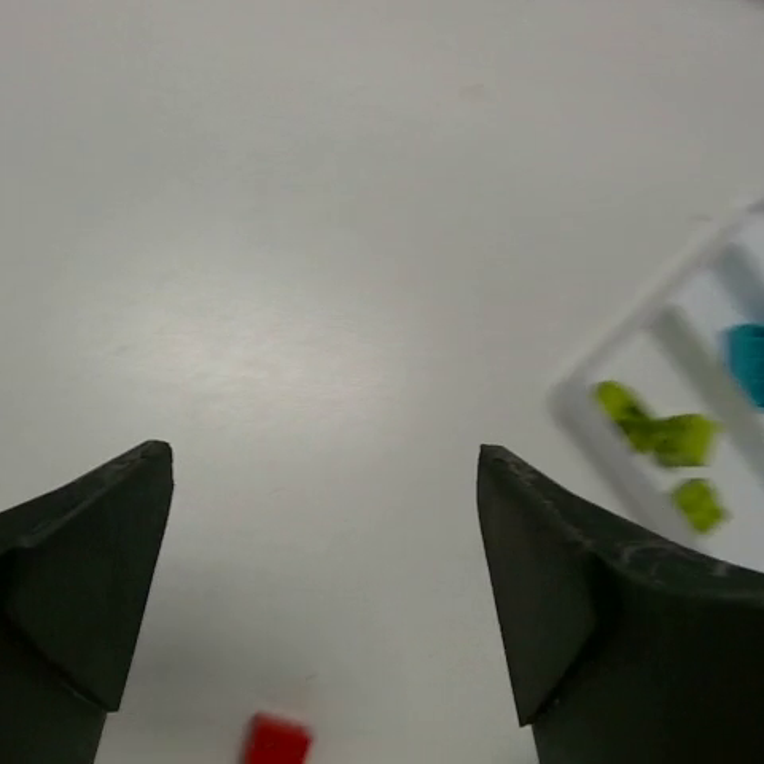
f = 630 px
> Is the gripper's right side, from the camera's view, the side facing the blue brick at x=750, y=343?
yes
> Could the gripper sweep through the whole right half of the photo and hit the blue brick at x=750, y=343?
yes
